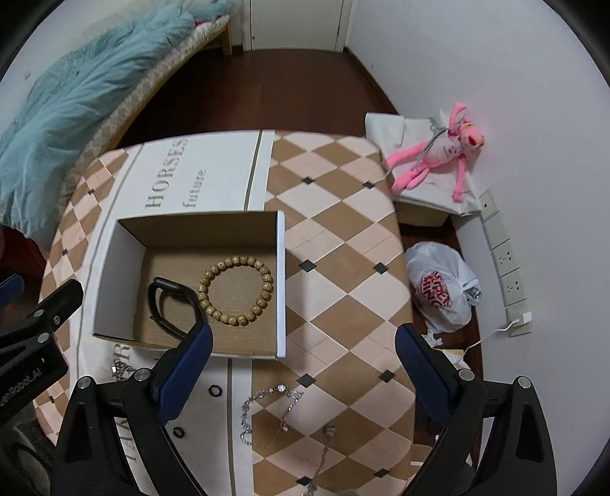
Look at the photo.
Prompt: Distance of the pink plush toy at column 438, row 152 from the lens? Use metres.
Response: About 0.612 metres

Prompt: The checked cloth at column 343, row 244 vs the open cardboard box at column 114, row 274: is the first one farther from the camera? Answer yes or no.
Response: Yes

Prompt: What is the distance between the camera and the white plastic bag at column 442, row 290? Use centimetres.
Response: About 53.1 centimetres

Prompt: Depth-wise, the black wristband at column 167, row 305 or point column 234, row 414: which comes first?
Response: Point column 234, row 414

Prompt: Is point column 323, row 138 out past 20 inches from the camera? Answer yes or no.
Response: No

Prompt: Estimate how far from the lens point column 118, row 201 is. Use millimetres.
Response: About 271 millimetres

